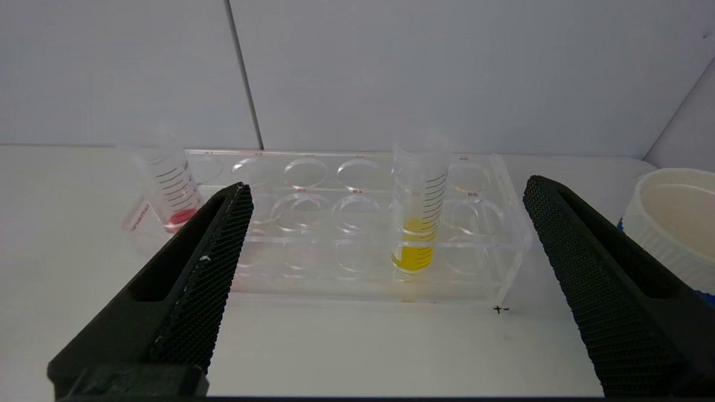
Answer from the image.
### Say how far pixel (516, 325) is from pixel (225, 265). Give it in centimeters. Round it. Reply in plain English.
In the real scene, pixel (516, 325) and pixel (225, 265) are separated by 21 cm, point to point.

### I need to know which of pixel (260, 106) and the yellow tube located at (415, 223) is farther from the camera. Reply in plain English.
Comparing pixel (260, 106) with the yellow tube located at (415, 223), the object at greater depth is pixel (260, 106).

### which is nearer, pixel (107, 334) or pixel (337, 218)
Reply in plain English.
Of pixel (107, 334) and pixel (337, 218), nearest the camera position is pixel (107, 334).

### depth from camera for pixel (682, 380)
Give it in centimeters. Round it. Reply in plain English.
Measured from the camera, pixel (682, 380) is 6 cm away.

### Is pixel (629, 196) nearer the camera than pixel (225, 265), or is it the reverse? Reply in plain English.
Measured from the camera, the closer of pixel (629, 196) and pixel (225, 265) is pixel (225, 265).

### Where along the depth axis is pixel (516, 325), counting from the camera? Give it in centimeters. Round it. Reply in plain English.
The distance from the camera to pixel (516, 325) is 24 cm.

